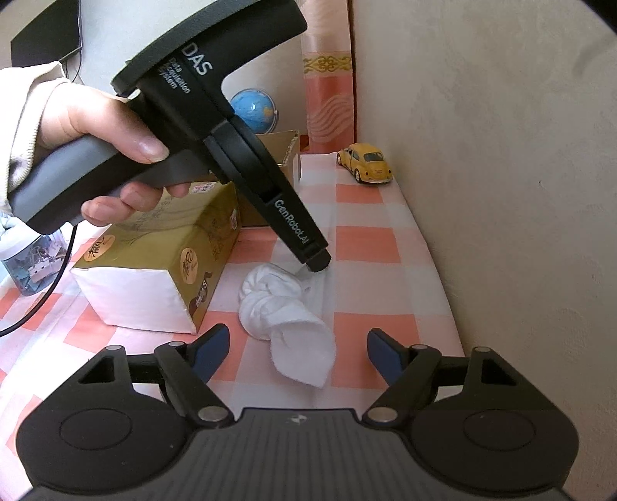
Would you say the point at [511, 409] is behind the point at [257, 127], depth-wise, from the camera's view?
No
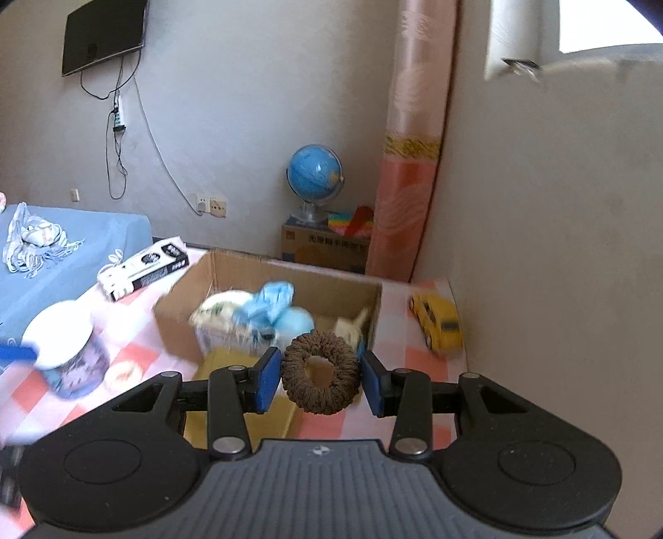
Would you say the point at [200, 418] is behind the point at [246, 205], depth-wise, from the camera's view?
No
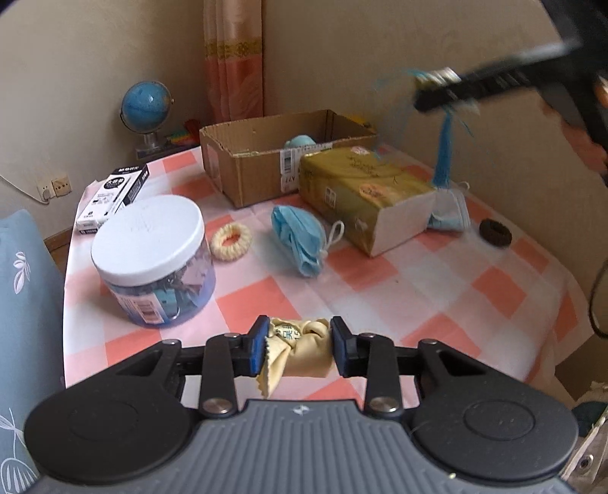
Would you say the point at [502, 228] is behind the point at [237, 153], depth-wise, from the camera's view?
No
